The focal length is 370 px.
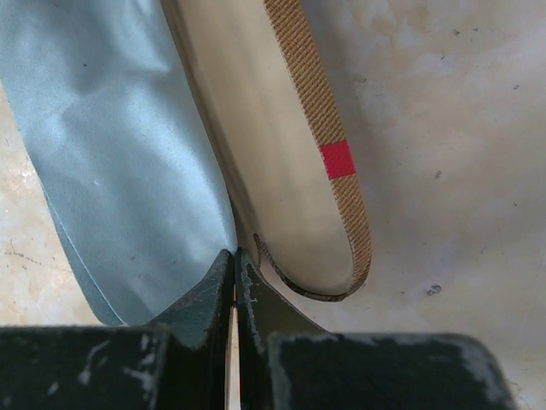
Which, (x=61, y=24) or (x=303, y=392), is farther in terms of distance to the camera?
(x=61, y=24)

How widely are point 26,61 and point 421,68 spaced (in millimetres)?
139

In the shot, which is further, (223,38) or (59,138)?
(223,38)

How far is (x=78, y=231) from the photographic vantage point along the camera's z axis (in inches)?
4.98

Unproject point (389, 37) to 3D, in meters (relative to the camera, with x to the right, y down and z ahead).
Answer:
(0.041, -0.060, 0.135)

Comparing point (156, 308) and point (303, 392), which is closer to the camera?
point (303, 392)

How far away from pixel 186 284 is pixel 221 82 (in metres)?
0.086

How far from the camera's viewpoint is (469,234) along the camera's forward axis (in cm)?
13.9

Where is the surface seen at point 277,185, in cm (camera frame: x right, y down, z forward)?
(0.2, -0.8, 15.8)

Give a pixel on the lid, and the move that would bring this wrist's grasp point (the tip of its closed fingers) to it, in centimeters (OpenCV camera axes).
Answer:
(276, 171), offset (1.7, -3.6, 0.9)

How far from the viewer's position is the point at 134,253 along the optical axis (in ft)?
0.438

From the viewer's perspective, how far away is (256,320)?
0.260 feet

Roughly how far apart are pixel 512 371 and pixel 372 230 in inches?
2.87

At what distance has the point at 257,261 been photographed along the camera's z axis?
0.529 ft

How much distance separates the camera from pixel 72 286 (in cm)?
20.9

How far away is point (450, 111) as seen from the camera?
0.134m

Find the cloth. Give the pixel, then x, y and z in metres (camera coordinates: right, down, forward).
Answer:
(122, 163), at (-0.055, -0.015, 0.131)

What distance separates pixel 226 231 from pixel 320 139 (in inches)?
2.25

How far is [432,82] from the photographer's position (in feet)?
0.440
